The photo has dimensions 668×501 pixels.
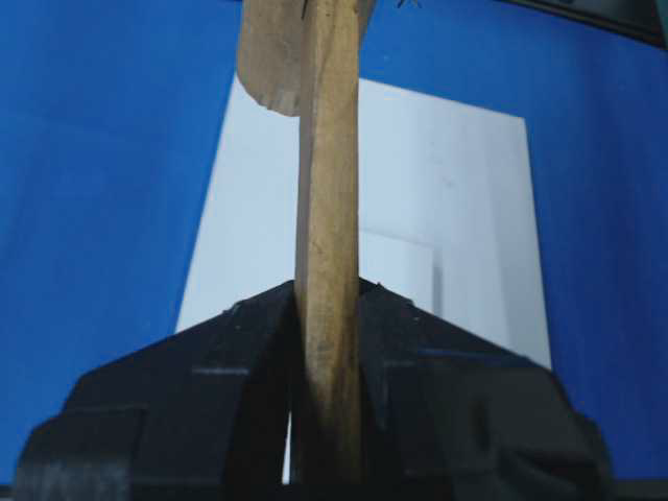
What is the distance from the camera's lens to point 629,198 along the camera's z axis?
49.3 centimetres

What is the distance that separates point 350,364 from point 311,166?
4.2cm

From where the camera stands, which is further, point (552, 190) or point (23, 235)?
point (552, 190)

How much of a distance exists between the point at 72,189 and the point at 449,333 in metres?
0.340

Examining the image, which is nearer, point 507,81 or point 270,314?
point 270,314

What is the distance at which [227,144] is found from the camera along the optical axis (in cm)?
43.5

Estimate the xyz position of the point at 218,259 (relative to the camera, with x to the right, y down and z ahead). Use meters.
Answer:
(-0.064, -0.001, 0.391)

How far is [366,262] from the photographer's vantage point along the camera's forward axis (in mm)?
399

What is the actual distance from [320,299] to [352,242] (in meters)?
0.014

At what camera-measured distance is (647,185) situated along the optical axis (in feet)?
1.657

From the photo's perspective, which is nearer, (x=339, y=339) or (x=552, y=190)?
(x=339, y=339)

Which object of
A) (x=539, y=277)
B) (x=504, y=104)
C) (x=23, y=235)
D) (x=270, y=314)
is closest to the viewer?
(x=270, y=314)

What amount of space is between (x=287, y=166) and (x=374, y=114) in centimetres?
8.3

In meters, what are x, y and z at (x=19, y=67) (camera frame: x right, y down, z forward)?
(-0.198, -0.123, 0.432)

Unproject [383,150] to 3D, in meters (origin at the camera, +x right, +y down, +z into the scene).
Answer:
(0.037, -0.075, 0.462)

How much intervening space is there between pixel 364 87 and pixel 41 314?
270mm

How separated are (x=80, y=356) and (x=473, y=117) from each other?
0.318 m

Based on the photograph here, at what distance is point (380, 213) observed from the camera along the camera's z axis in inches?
17.06

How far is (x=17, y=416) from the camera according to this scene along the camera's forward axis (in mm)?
325

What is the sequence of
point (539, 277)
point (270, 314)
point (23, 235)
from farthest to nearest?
point (539, 277) → point (23, 235) → point (270, 314)

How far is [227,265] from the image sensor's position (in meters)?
0.390

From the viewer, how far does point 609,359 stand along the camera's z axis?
1.373 feet

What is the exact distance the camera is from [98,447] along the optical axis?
0.222 feet
